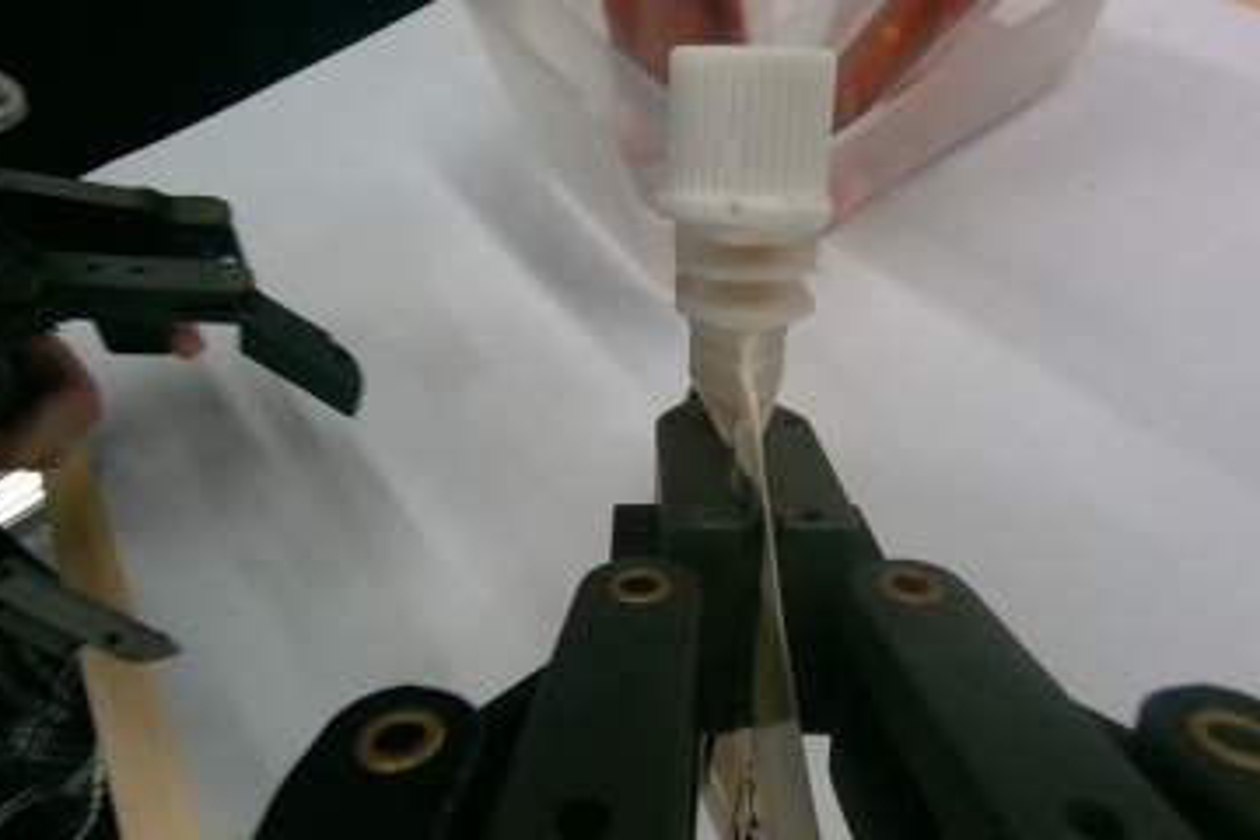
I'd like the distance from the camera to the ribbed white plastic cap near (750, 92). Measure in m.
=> 0.086 m
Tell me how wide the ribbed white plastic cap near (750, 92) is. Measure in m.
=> 0.019 m
